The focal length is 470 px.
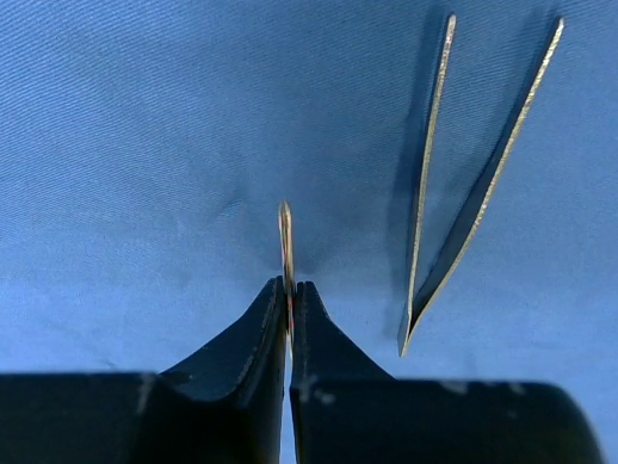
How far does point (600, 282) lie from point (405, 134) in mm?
98

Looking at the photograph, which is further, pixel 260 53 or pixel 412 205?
pixel 412 205

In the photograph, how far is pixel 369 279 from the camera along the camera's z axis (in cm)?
16.1

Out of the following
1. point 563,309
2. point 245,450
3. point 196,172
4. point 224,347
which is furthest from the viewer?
point 563,309

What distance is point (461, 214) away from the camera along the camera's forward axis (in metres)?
0.133

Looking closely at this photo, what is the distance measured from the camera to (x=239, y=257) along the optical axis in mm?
153

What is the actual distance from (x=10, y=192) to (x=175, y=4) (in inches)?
3.17

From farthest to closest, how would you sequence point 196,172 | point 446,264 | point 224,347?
point 446,264 > point 196,172 > point 224,347

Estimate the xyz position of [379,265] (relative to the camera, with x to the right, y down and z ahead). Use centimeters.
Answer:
(2.3, 1.1, 15.4)

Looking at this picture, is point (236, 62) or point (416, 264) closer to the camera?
point (236, 62)

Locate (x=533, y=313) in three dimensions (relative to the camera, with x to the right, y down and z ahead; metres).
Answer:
(0.085, 0.031, 0.175)

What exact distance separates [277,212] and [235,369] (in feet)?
0.210

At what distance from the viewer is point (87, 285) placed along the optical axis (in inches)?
6.72

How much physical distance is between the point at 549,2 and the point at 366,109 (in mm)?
40

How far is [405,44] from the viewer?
9.5cm

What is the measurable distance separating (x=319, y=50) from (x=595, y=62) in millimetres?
57

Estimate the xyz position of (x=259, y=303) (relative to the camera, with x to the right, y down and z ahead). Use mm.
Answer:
(-13, 18, 119)

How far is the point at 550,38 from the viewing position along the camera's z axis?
0.092 metres

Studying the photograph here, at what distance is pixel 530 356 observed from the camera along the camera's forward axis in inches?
8.01

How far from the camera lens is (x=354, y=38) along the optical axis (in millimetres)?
94

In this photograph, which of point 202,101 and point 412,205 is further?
point 412,205

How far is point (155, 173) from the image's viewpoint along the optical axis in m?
0.126

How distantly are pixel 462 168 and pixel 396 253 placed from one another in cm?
3.9
